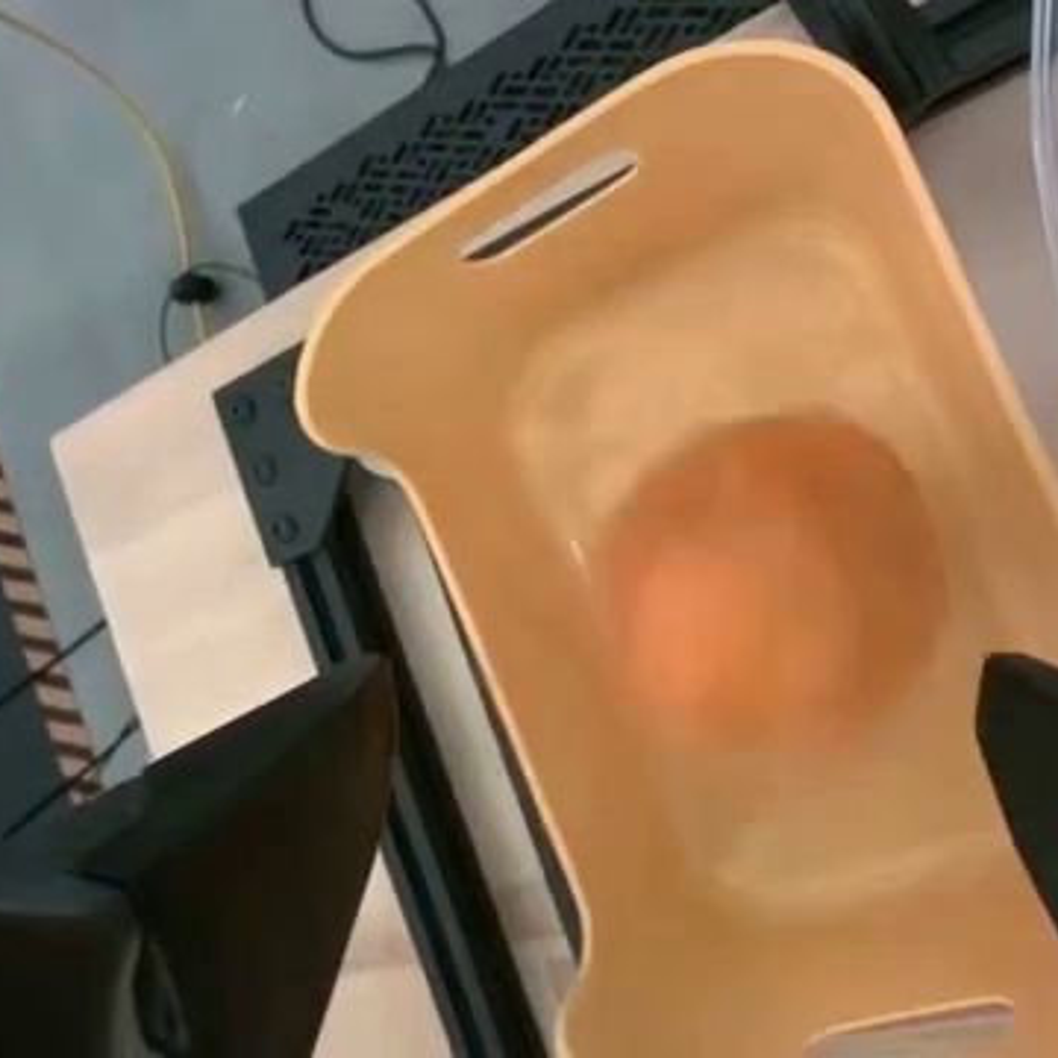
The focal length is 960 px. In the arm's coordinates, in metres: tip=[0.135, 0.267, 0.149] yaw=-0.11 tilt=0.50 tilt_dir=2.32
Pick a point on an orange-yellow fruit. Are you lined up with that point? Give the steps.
Orange-yellow fruit: at (771, 583)
Spot straight below the gripper: (865, 592)
Offset right in the picture ≈ -0.025 m
Offset up in the picture ≈ 0.001 m
Picture right, in the arm's axes = (cos(yaw), sin(yaw)) = (cos(-0.11), sin(-0.11)) = (0.994, -0.110)
Picture up, in the arm's axes = (-sin(yaw), cos(yaw)) = (0.110, 0.994)
Move = offset right × picture right + offset up × picture up = -0.025 × (0.994, -0.110) + 0.001 × (0.110, 0.994) = (-0.025, 0.004) m
Target = tip + move = (0.135, 0.267) + (-0.025, 0.004) = (0.110, 0.271) m
Distance to move = √((-0.025)² + 0.004²) = 0.025 m
Lined up (within 0.02 m)? 0.025 ≥ 0.02, so no
